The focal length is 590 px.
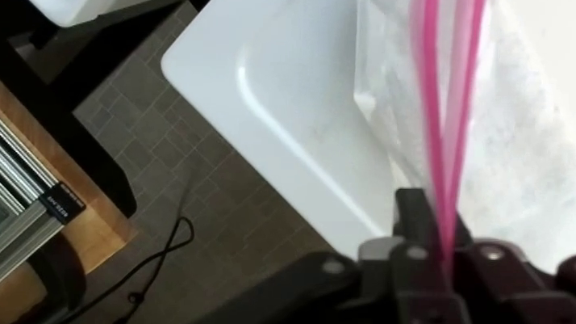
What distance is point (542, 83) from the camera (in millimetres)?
360

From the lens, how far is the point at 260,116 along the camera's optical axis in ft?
1.402

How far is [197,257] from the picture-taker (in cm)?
165.0

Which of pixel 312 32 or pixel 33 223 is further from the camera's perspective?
pixel 33 223

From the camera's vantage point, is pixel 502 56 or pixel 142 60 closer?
pixel 502 56

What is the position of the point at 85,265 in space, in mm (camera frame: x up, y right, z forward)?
(-113, -221, 653)

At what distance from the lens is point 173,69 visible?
428 mm

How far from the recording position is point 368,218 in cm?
43.7

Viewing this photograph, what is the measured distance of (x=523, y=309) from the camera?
0.098m

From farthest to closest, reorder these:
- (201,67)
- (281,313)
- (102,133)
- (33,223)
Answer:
(102,133)
(33,223)
(201,67)
(281,313)

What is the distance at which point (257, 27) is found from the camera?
0.400 metres

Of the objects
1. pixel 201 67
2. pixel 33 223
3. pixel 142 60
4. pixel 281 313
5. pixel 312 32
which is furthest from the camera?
pixel 142 60

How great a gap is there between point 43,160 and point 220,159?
2.935ft

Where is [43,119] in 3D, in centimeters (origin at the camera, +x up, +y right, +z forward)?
(4.5, -26.0, 64.3)

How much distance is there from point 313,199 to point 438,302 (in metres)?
0.343

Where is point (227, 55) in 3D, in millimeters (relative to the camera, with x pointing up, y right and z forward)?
(74, -42, 414)

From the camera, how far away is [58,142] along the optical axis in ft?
2.099

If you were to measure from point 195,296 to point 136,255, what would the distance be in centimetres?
20.3

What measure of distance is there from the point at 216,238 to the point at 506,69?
1317mm

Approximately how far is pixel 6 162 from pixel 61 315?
181 mm

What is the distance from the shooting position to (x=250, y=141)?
43.8cm

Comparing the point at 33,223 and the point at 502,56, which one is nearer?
the point at 502,56

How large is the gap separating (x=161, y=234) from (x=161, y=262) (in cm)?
9.0
